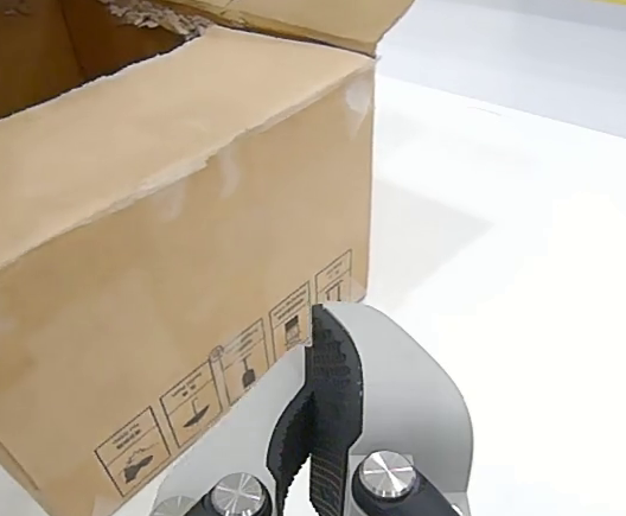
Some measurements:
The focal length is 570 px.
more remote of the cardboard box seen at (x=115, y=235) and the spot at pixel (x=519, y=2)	spot at pixel (x=519, y=2)
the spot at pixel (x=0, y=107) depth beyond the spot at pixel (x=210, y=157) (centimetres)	19.7
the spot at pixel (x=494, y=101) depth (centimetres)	195.6
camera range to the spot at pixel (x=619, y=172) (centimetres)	49.6
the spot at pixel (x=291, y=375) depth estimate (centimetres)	11.5
